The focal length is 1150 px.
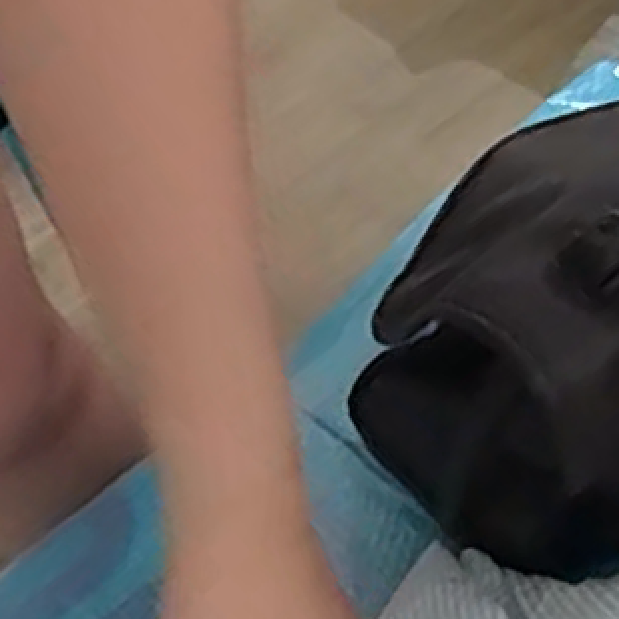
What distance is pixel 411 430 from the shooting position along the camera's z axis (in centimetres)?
53.3

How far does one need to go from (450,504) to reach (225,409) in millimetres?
226

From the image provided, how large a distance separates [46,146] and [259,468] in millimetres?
106

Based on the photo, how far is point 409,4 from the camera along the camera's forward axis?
4.707 ft

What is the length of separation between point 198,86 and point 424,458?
0.879ft

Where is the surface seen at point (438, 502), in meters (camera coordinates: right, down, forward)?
(0.060, 0.089, 0.527)

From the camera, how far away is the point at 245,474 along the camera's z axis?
0.319m

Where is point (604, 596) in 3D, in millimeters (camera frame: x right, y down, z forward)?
(110, 107, 422)

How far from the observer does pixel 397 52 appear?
1.377m

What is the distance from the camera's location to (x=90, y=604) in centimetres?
56.1

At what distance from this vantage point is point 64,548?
1.947 ft

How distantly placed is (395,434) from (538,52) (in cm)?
84.9

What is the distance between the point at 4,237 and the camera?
60.1cm

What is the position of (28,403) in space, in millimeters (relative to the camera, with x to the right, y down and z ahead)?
(-147, 49, 643)

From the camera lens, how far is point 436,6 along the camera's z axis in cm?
141.7

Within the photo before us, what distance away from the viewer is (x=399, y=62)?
1361 mm

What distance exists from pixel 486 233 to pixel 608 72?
307 millimetres

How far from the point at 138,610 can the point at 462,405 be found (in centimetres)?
18.8
